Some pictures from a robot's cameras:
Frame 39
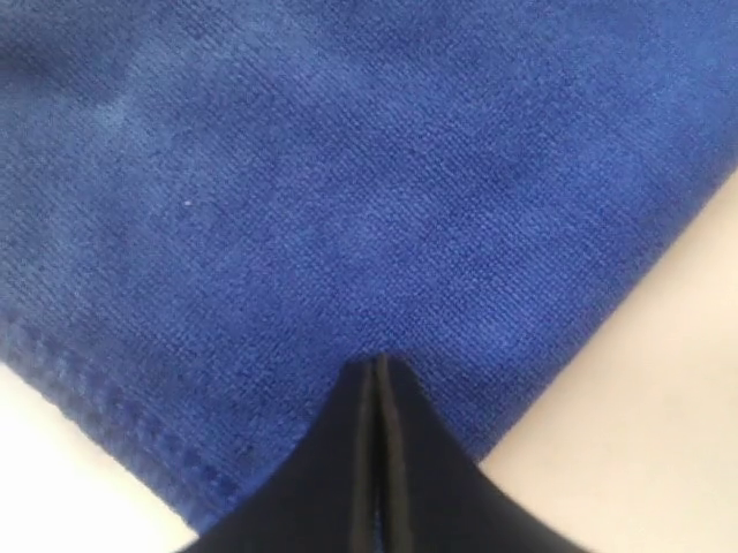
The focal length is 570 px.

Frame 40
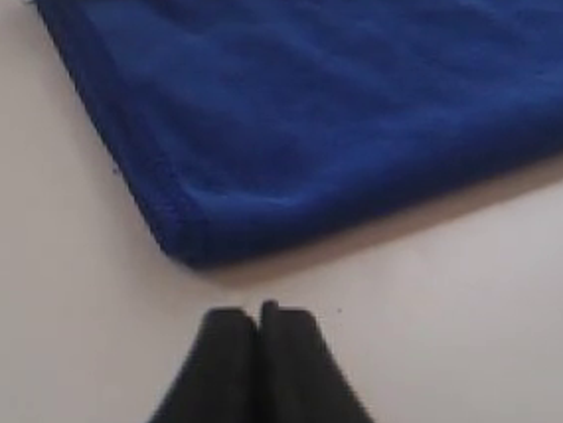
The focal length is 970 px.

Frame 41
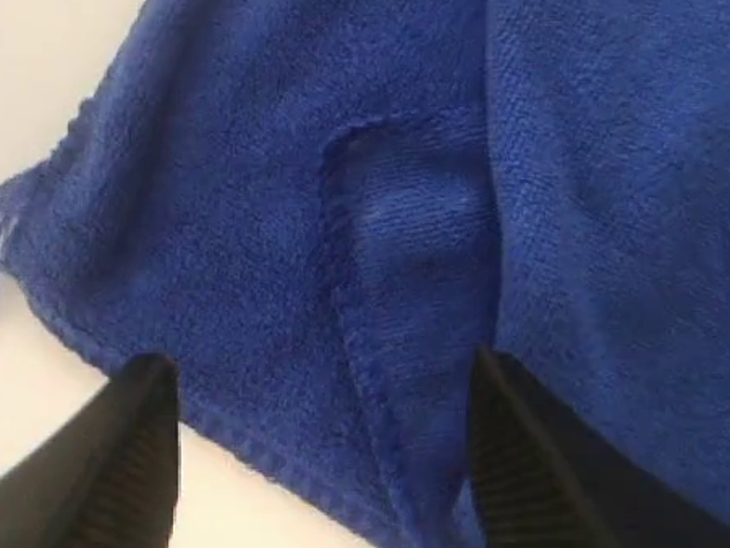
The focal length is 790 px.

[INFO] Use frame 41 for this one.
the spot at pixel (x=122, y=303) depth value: 0.165 m
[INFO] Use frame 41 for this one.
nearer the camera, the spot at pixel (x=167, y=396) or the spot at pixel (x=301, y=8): the spot at pixel (x=167, y=396)
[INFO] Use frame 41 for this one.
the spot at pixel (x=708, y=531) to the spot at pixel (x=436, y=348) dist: 0.086 m
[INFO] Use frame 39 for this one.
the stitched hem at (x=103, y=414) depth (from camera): 0.115 m
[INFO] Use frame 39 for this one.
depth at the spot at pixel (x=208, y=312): 0.118 m
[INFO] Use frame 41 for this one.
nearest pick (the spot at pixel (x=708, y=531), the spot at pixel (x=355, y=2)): the spot at pixel (x=708, y=531)
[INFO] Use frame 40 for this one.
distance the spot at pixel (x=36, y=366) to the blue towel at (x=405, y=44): 0.188 m
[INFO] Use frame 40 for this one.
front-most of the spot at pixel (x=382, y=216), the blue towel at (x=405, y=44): the spot at pixel (x=382, y=216)
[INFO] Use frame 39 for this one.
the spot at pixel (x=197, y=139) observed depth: 0.120 m
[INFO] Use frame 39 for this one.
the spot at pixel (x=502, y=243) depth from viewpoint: 0.123 m
